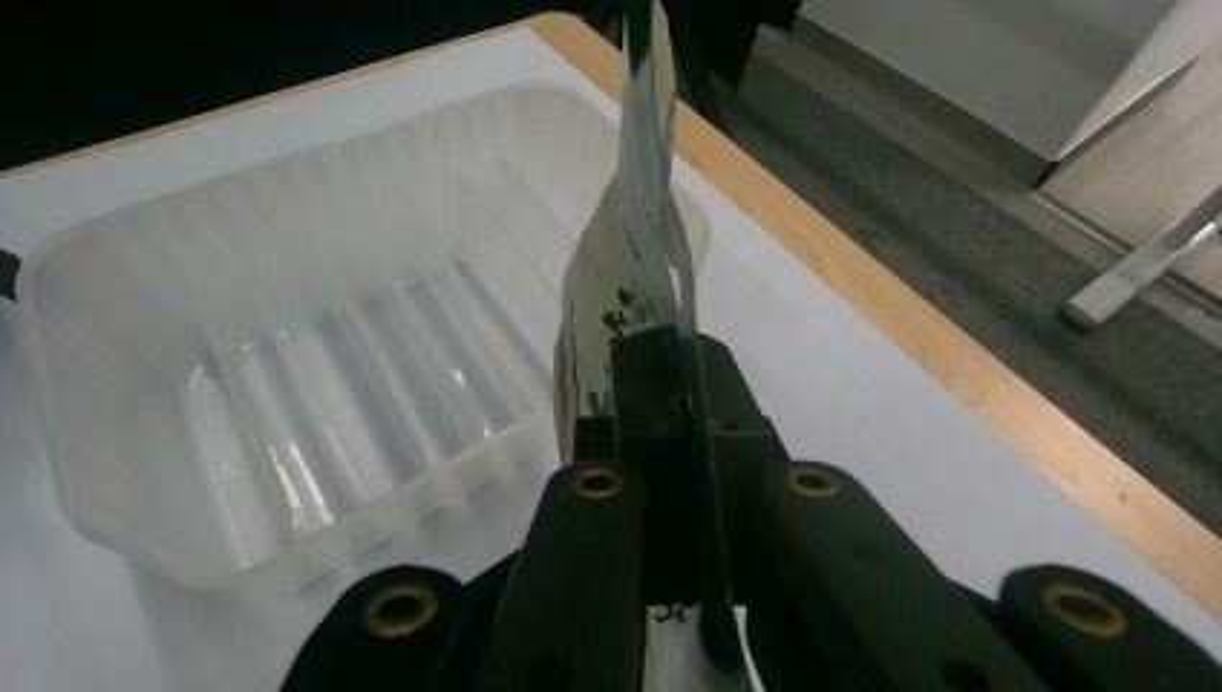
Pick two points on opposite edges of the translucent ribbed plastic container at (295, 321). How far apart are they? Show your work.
Actual size ~ 16.2 cm
Edges: (288, 159), (405, 528)
Size in the image = sqrt((405 - 288)**2 + (528 - 159)**2) = 387 px
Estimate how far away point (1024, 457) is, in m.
0.307
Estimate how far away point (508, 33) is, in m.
0.510
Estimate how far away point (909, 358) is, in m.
0.337
